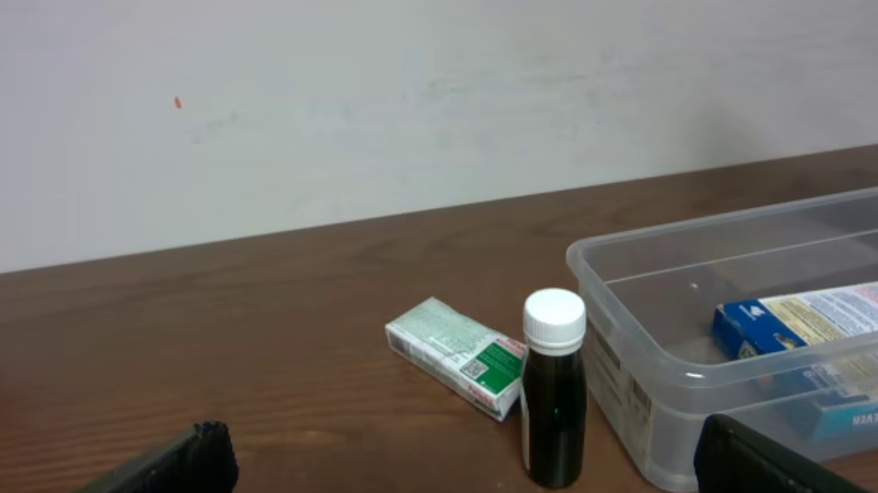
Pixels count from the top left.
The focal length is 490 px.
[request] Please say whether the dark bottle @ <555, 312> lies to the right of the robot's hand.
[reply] Yes
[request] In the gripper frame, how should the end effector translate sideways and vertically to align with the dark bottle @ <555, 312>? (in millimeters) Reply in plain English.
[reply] The sideways and vertical offset from the gripper's axis to the dark bottle @ <555, 312> is 48 mm to the right and 46 mm down.
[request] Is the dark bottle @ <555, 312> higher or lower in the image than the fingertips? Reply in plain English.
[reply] In the image, the dark bottle @ <555, 312> appears higher than the fingertips.
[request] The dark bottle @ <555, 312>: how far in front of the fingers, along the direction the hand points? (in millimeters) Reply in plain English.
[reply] The forward distance from the fingertips along the tool axis to the dark bottle @ <555, 312> is 125 mm.
